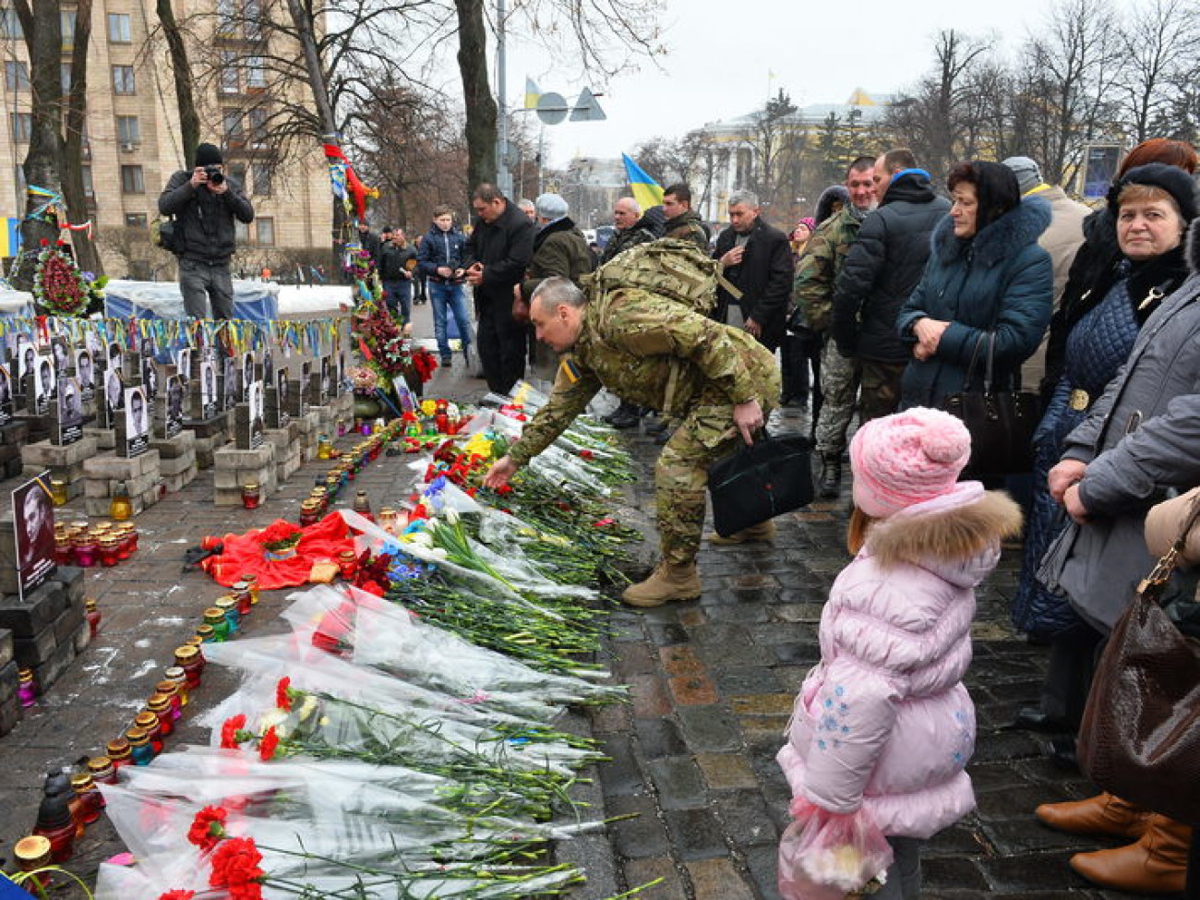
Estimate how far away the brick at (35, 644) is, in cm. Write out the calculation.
Endpoints: (53, 623), (20, 667)
Real size ~ 19.5 cm
Size in the image = sqrt((53 - 20)**2 + (667 - 623)**2) = 55 px
Focal length ~ 910 px
Distance = focal length * real size / size in the image = 910 * 19.5 / 55 = 322.6 cm
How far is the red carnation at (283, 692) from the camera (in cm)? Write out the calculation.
Endpoints: (284, 676), (284, 711)
Real size ~ 10.1 cm
Size in the image = 711 - 676 = 35 px
Distance = focal length * real size / size in the image = 910 * 10.1 / 35 = 262.6 cm
